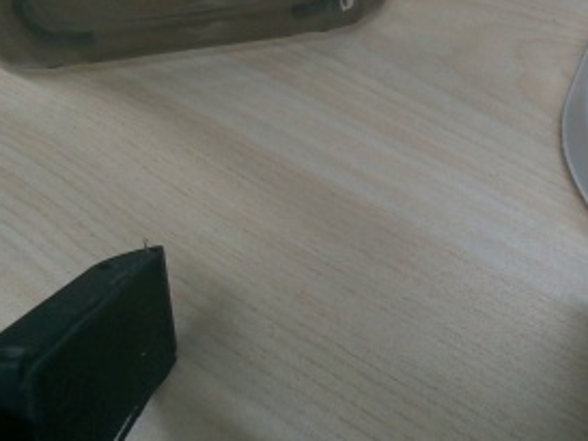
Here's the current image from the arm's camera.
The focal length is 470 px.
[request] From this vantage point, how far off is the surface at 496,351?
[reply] 9.0 centimeters
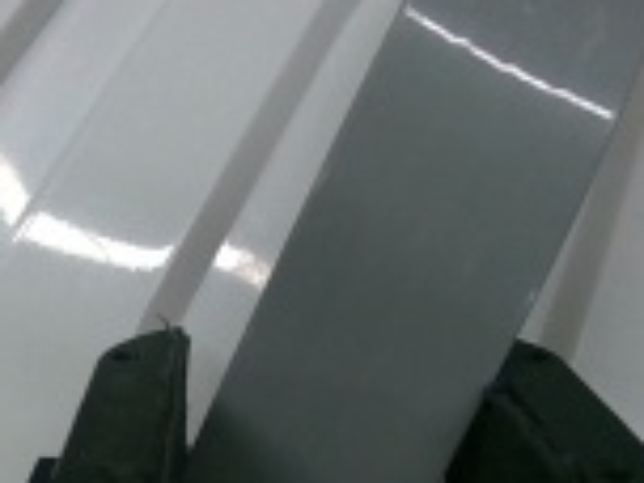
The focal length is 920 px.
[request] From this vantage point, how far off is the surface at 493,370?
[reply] 9.3 centimeters
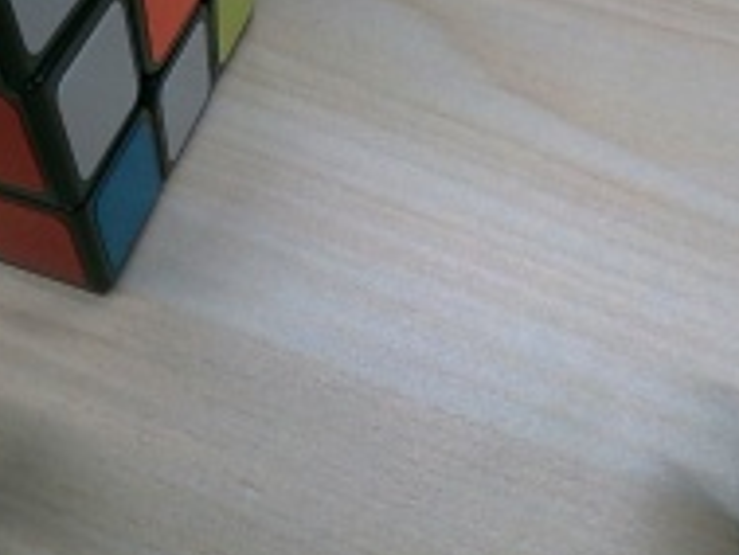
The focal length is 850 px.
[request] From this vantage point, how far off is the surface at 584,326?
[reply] 11.3 centimeters
